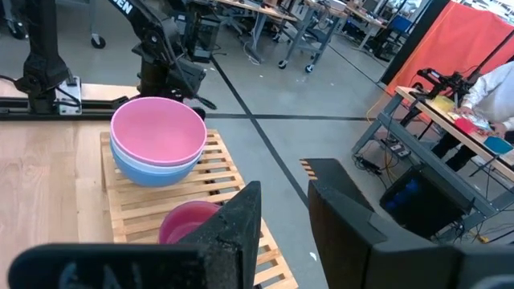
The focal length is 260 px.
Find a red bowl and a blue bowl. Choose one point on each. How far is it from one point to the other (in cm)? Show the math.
Red bowl: at (189, 215), depth ≈ 39.8 cm
Blue bowl: at (147, 179), depth ≈ 40.5 cm
Offset in the image plane ≈ 8.8 cm
Depth offset = 40.5 - 39.8 = 0.7 cm
Distance = √(offset in the image plane² + depth offset²) = √(8.8² + 0.7²) = 8.8 cm
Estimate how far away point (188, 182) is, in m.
0.51
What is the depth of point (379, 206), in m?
2.30
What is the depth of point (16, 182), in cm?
54.4
